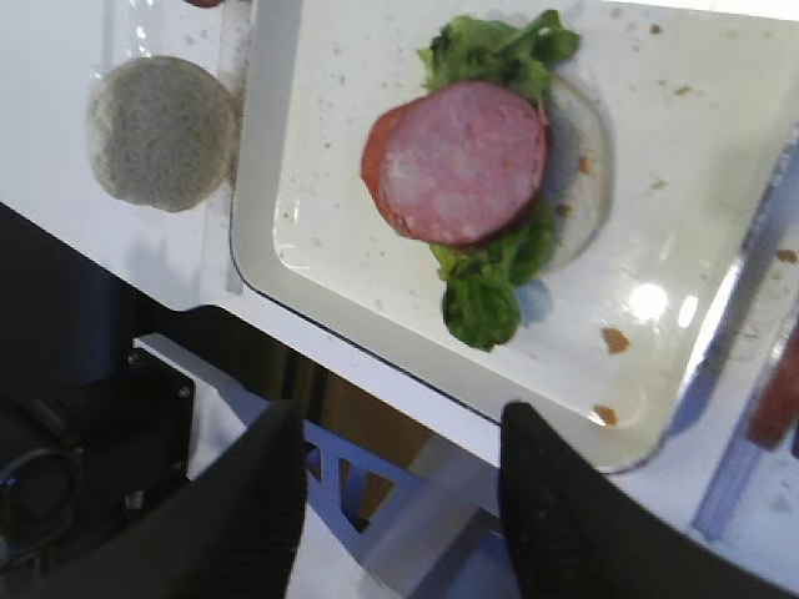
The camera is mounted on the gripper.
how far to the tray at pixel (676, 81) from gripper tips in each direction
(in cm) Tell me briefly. Travel 9.8 cm right, 5.4 cm up and 12.4 cm forward.
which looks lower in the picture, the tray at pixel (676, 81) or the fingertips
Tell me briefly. The fingertips are lower in the picture.
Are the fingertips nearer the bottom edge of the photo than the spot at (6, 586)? No.
